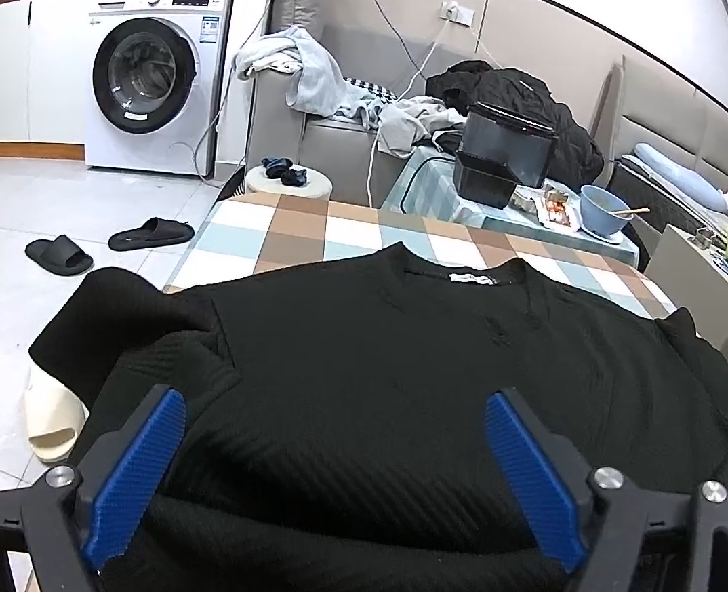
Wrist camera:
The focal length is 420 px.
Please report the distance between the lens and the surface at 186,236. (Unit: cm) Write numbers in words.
One hundred thirty-seven centimetres.
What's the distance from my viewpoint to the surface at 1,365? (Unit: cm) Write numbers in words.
Seventy-three centimetres.
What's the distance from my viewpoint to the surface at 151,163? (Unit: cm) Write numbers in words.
One hundred sixty-eight centimetres.
